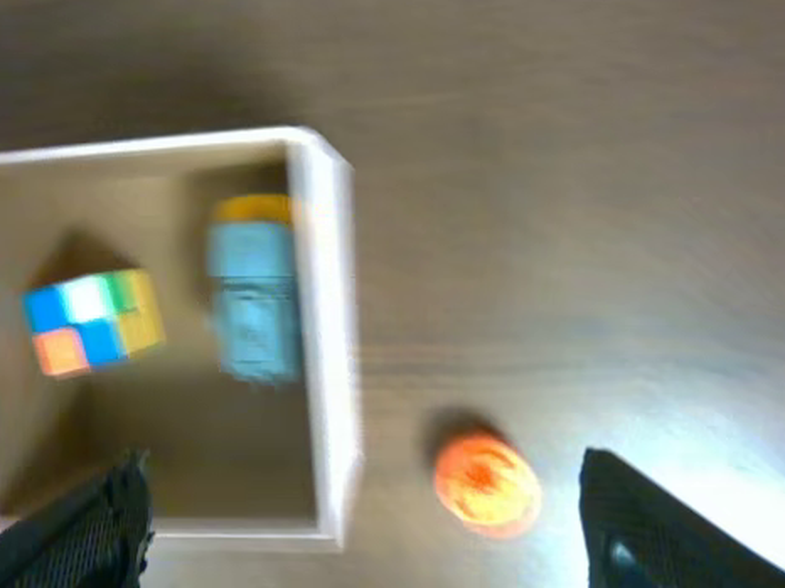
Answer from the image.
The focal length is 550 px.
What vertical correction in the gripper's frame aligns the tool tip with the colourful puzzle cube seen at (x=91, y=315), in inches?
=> Go 3 inches down.
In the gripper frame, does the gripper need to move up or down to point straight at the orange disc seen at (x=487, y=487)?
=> Go down.
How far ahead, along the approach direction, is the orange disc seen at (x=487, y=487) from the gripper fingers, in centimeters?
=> The orange disc seen at (x=487, y=487): 17 centimeters.
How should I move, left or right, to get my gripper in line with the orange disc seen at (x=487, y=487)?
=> Right for the orange disc seen at (x=487, y=487).
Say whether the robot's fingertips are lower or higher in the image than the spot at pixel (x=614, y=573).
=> In the image, the robot's fingertips appear higher than the spot at pixel (x=614, y=573).
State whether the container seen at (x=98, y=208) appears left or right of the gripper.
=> Hmm, left.
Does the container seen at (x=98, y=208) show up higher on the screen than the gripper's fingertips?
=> Yes.
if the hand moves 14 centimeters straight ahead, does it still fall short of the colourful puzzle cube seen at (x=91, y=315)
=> Yes.
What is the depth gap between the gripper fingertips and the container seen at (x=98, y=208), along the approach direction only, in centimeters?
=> Something like 27 centimeters.
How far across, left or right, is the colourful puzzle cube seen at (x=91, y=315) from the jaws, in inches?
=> Probably 6 inches to the left.
